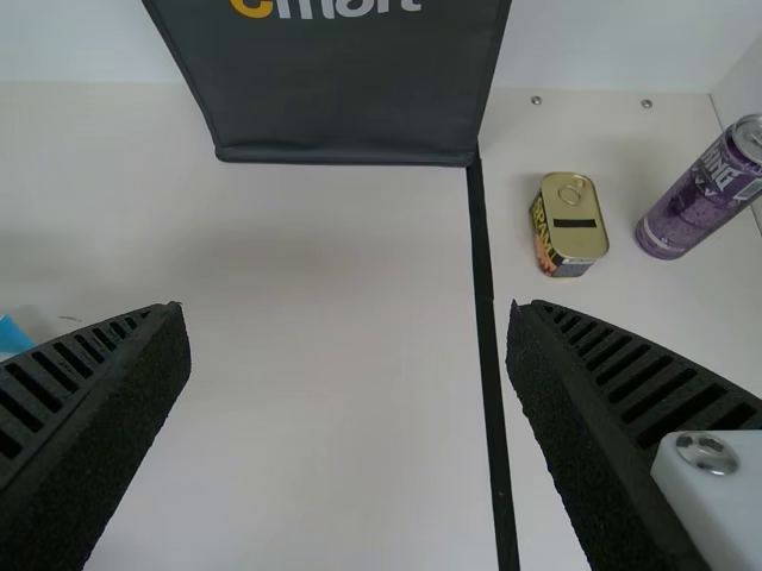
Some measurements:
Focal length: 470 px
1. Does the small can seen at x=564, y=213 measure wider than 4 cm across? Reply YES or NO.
YES
